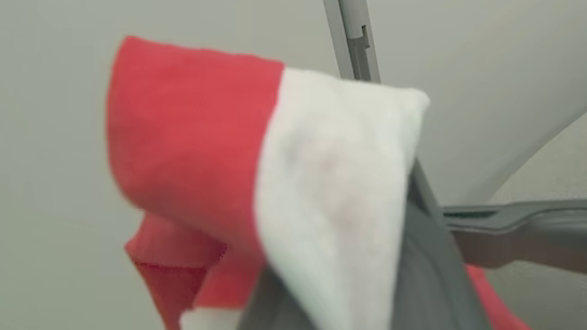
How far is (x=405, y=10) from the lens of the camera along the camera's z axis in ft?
2.59

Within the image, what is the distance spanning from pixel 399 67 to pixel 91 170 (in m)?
0.47

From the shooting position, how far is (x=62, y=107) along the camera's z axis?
1.796 feet

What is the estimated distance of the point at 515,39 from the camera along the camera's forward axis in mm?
984

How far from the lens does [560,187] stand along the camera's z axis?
528mm

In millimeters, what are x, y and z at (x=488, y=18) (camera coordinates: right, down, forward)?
(360, -269, 919)

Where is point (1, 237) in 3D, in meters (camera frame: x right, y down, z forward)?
(-0.269, 0.065, 0.546)

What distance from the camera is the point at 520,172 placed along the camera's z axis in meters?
0.61

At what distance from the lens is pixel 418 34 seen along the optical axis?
0.82m

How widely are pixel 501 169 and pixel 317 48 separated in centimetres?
54.4

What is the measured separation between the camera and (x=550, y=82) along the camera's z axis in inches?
43.34

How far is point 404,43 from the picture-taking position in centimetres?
80.7

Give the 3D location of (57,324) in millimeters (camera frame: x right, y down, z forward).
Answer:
(-235, 159, 597)

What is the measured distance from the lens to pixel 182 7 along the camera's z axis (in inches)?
23.26
